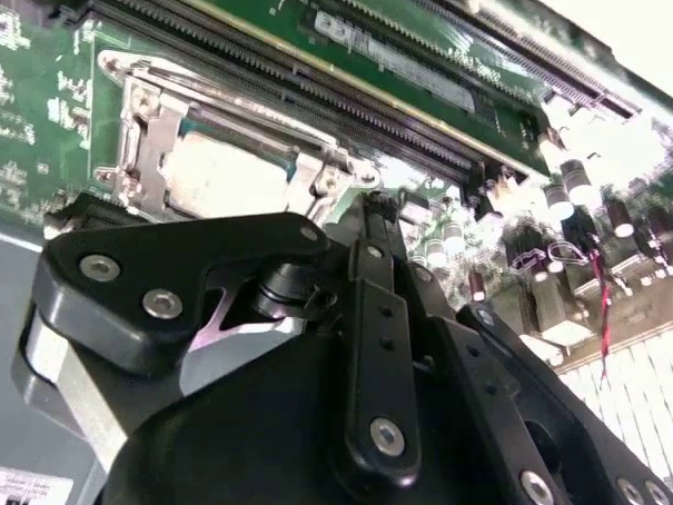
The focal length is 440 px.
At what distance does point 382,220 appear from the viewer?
0.146 meters

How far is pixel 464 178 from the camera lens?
6.11 inches

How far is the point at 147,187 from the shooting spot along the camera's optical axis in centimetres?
17.5

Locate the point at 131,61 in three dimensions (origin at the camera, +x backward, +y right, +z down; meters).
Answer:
(-0.138, -0.065, -0.061)

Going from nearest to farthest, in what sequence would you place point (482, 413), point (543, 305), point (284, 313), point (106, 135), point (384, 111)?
1. point (482, 413)
2. point (284, 313)
3. point (384, 111)
4. point (106, 135)
5. point (543, 305)

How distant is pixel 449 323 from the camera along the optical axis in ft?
0.326

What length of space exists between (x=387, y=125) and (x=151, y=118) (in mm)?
80

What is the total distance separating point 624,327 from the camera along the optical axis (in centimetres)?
17.5

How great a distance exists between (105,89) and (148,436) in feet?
0.440

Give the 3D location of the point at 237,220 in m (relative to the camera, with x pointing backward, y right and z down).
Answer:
(-0.104, -0.023, -0.008)

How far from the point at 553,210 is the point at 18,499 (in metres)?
0.228

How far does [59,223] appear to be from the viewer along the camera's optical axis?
184 millimetres

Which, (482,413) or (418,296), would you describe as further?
(418,296)

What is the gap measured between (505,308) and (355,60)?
0.146 metres

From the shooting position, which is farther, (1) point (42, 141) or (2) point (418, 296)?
(1) point (42, 141)

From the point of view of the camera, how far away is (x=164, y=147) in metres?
0.157

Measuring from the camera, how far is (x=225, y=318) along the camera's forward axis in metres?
0.102

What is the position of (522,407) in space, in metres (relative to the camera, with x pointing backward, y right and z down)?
(-0.101, 0.043, 0.036)

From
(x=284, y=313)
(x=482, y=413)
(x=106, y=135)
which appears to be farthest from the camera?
(x=106, y=135)

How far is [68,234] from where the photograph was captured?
0.075 m

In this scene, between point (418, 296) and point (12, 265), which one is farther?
point (12, 265)

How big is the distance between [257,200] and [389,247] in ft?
0.207
